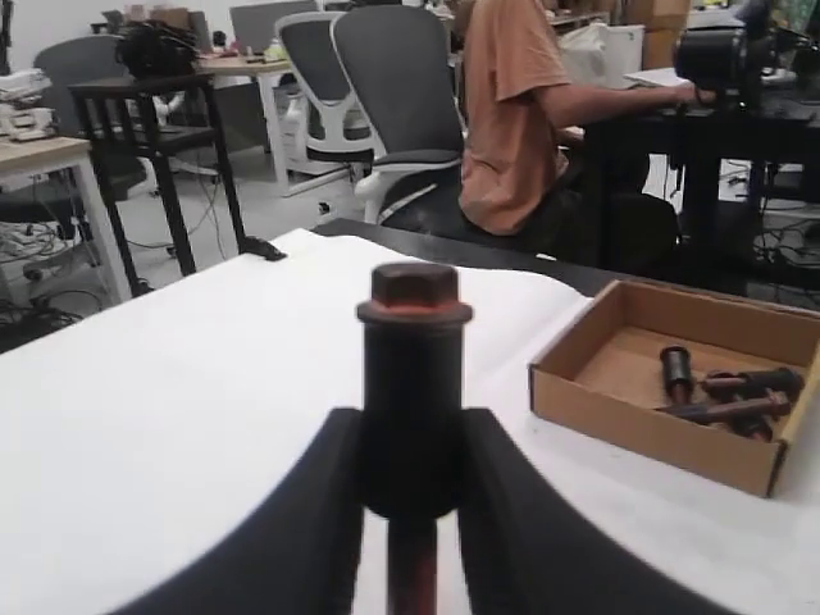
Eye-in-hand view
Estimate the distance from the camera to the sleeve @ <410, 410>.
106 mm.

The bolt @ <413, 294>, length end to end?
15 mm.

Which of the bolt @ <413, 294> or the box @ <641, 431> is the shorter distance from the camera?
The bolt.

